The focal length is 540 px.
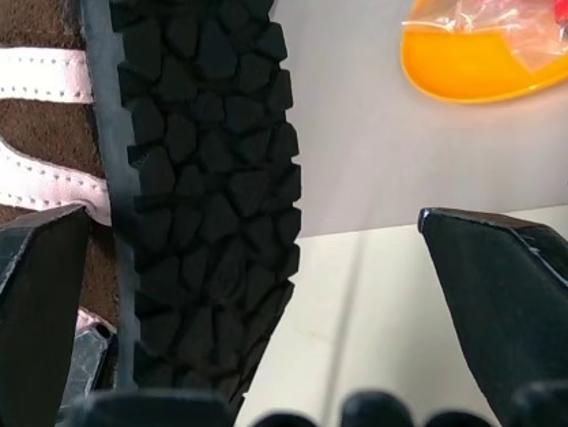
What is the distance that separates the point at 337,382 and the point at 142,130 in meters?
0.29

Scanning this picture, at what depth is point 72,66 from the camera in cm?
10.4

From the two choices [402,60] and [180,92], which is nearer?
[180,92]

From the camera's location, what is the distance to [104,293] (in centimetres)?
11.3

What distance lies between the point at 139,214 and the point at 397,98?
14.67 inches

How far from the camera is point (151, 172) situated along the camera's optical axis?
10.2 cm

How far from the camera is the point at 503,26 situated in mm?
368

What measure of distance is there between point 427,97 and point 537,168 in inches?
4.53

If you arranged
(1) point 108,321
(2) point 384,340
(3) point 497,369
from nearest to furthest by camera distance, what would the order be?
(3) point 497,369 → (1) point 108,321 → (2) point 384,340

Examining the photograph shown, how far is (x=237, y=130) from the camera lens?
12.0 cm

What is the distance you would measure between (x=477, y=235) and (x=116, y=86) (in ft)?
0.23

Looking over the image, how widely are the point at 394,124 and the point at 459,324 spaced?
35.1cm

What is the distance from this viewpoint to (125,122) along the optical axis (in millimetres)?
100

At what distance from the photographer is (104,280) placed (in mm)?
113

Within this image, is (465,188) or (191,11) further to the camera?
(465,188)

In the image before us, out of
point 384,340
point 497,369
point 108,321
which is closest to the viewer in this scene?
point 497,369

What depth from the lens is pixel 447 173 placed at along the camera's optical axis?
1.225 ft

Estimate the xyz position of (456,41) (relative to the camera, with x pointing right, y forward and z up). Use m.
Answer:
(0.129, 0.413, 0.129)

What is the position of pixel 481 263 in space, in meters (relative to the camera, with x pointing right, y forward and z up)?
(0.031, 0.088, -0.008)

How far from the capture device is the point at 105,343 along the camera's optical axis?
4.62 inches

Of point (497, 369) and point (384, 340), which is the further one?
point (384, 340)

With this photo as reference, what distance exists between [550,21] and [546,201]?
0.393ft

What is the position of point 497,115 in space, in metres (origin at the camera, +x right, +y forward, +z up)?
(0.140, 0.368, 0.065)
